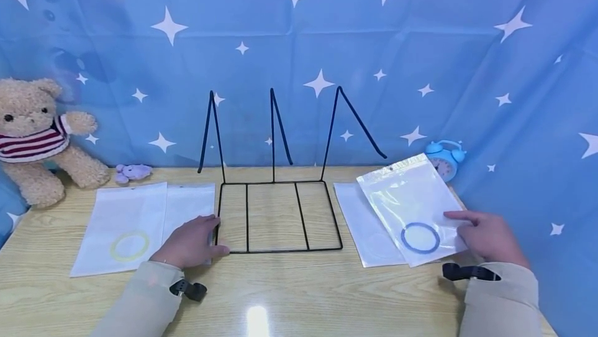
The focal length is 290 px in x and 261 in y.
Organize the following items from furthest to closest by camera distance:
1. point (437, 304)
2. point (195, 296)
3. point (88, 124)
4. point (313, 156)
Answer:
point (313, 156), point (88, 124), point (437, 304), point (195, 296)

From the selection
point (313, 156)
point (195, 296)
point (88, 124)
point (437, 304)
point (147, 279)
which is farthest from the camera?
point (313, 156)

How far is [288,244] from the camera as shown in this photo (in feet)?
1.936

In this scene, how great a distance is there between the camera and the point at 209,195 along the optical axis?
66.7 centimetres

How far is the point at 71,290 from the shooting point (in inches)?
18.19

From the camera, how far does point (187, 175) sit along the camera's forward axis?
707 mm

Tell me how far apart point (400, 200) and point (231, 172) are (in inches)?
15.86

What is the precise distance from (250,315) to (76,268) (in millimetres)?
336

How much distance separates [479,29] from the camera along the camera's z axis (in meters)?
0.586

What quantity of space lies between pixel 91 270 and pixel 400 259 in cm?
58.7

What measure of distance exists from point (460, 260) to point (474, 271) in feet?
0.549

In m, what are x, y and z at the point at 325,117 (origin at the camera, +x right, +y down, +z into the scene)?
(0.060, -0.129, 0.698)

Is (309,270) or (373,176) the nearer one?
(309,270)

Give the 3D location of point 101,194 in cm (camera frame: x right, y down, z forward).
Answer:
(-45.4, 6.5, 62.9)

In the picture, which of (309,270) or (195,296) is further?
(309,270)

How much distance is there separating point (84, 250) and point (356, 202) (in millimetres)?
583

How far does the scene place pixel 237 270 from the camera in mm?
532

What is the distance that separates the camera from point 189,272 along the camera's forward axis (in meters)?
0.513

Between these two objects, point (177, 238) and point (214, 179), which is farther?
point (214, 179)

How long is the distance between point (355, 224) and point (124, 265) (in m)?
0.476

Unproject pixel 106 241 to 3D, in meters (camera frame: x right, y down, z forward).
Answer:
(-0.384, 0.160, 0.538)

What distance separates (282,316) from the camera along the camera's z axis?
1.565 ft

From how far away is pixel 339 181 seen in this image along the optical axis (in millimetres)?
744
